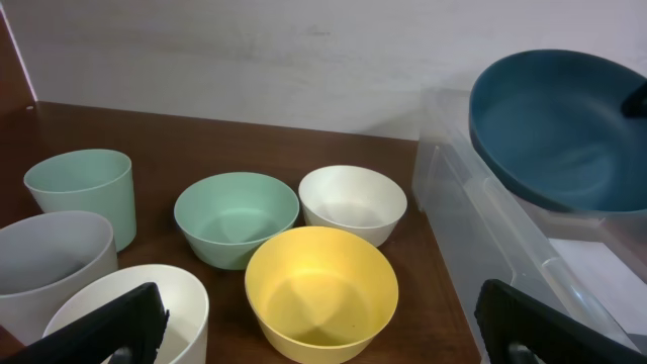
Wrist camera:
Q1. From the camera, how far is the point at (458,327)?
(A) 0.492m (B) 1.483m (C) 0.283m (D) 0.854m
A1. (C)

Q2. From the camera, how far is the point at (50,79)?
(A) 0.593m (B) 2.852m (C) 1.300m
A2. (A)

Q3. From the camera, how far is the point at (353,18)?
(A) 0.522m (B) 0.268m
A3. (A)

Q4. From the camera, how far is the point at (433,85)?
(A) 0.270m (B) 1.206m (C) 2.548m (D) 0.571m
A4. (D)

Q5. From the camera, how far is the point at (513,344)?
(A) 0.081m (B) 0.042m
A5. (A)

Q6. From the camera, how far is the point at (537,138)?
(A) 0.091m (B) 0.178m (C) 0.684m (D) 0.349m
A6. (D)

